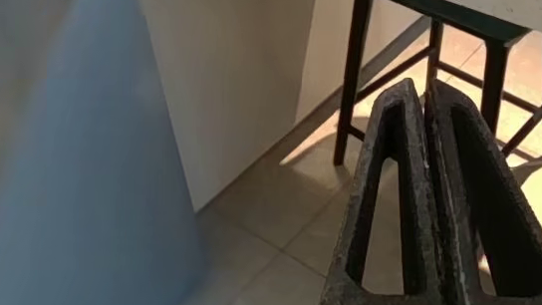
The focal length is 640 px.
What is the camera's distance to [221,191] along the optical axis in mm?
1504

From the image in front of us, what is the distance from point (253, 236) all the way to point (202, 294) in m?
0.16

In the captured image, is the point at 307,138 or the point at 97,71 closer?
the point at 97,71

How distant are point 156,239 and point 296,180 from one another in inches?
16.53

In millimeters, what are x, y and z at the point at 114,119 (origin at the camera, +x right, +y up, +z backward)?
(-227, 51, -990)

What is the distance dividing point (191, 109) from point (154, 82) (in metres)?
0.21

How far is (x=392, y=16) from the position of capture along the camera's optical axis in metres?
1.67

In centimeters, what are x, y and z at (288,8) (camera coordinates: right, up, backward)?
(3.6, 29.7, -132.2)

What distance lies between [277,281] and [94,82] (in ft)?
1.98

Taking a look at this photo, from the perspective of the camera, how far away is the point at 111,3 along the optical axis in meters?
0.90

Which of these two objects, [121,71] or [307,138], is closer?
[121,71]

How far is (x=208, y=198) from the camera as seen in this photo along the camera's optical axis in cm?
140.2

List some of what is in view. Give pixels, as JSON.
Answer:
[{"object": "black stool", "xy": [495, 79]}]

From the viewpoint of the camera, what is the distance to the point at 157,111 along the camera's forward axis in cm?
105.2

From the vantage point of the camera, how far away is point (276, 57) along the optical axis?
136.4 centimetres

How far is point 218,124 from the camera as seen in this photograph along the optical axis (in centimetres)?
131.4

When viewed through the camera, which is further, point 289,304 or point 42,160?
point 289,304

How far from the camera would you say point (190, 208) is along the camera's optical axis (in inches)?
48.26
